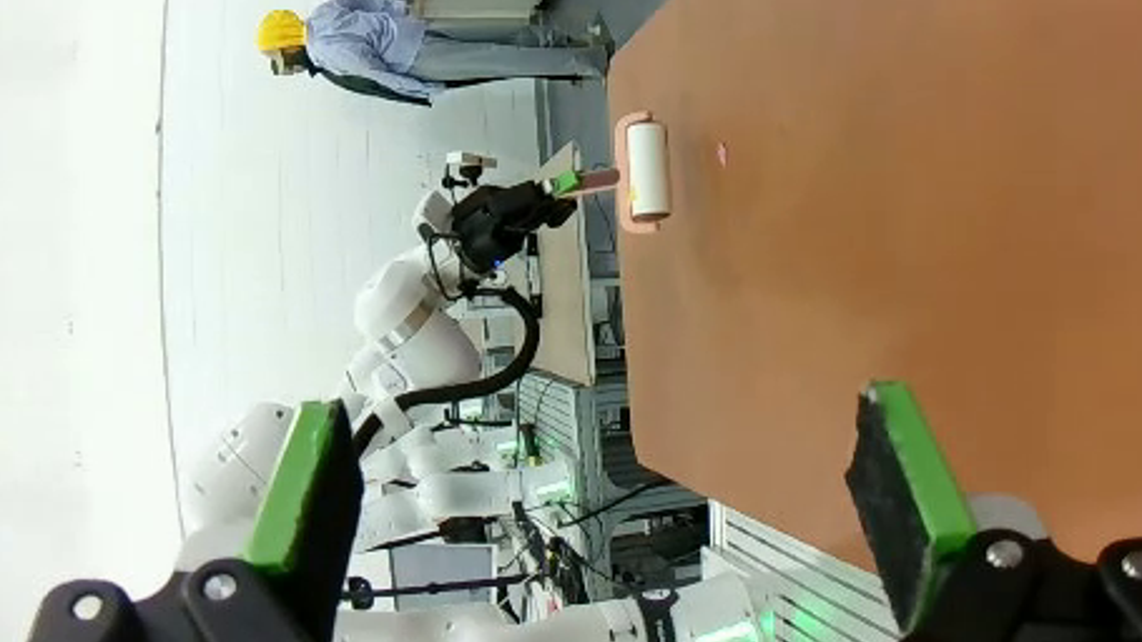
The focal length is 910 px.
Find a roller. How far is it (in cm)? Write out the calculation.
Position in the image: (641, 134)
Edges: (640, 111), (645, 231)
Size in the image = √((645 − 640)² + (231 − 111)²) = 120 px
Actual size ≈ 13.4 cm
Distance from the camera = focal length × actual size / size in the image = 910 × 13.4 / 120 = 101.6 cm
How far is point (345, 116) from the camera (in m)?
3.905
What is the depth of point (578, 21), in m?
4.683
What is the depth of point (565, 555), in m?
2.133
